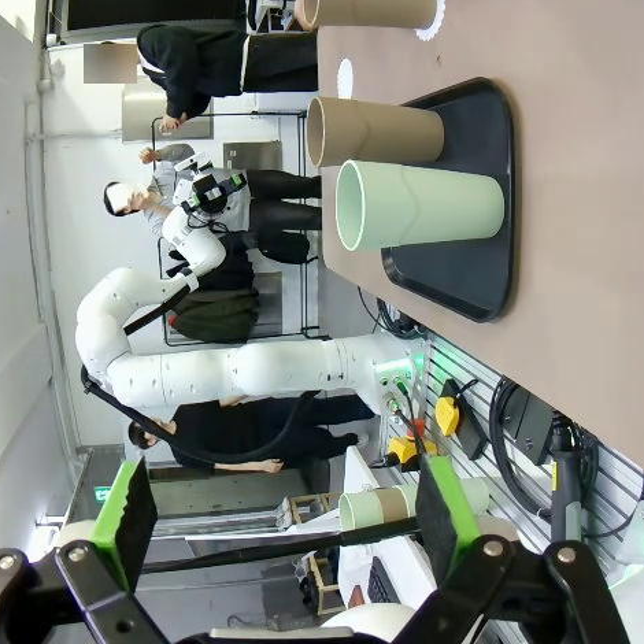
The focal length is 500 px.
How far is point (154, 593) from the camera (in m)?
3.059
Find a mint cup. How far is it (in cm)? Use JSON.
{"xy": [389, 204], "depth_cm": 42.7}
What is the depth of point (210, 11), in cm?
441.6
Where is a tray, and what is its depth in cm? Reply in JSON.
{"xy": [466, 274], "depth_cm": 54.9}
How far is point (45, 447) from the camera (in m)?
4.255
